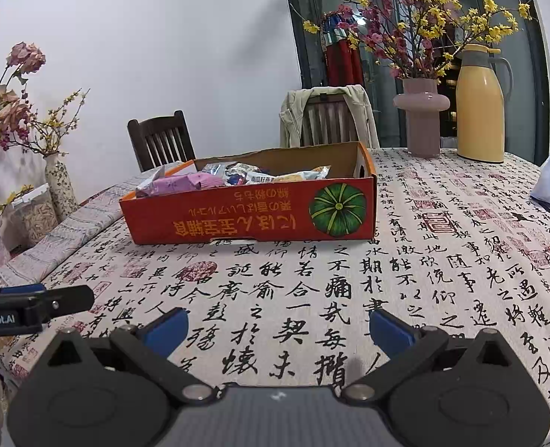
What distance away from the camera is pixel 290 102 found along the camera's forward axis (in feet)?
4.688

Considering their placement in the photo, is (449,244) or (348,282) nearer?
(348,282)

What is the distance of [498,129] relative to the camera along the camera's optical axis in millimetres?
495

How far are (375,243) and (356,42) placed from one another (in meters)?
0.586

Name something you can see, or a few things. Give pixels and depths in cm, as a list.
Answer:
- snack packets [238,175]: 38.3 cm
- desk [446,237]: 26.3 cm

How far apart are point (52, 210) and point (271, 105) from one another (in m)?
1.729

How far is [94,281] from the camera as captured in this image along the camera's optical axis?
0.290 m

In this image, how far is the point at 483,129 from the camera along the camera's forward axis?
51.0 centimetres

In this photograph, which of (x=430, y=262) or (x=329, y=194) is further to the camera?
(x=329, y=194)

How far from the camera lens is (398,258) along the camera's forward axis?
244 mm

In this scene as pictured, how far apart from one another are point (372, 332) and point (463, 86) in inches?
27.77

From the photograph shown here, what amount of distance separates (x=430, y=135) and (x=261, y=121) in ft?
5.135

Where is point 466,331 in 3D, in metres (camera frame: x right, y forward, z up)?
(0.133, 0.148, -0.072)

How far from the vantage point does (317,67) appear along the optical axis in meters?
1.873

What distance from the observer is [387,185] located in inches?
17.24

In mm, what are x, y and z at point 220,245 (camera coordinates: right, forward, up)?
(-64, 325, -26)

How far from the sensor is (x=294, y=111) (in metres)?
1.436

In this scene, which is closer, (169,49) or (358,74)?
(169,49)
